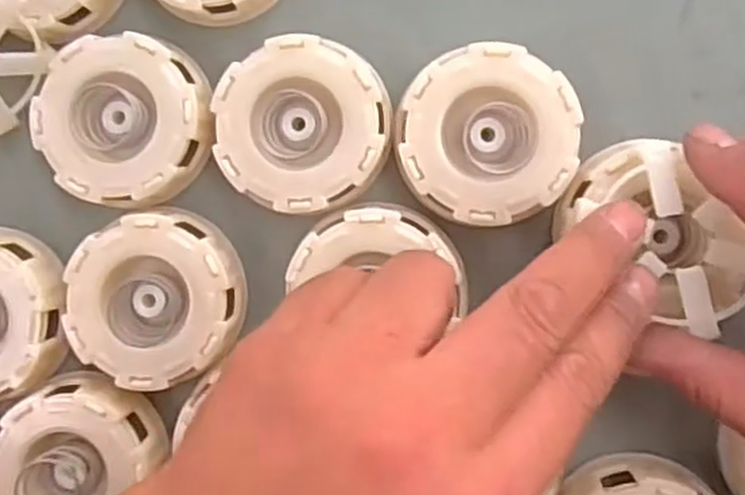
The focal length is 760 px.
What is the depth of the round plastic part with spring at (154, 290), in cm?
27.2
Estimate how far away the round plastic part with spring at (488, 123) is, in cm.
26.5
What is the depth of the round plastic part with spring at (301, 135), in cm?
27.1
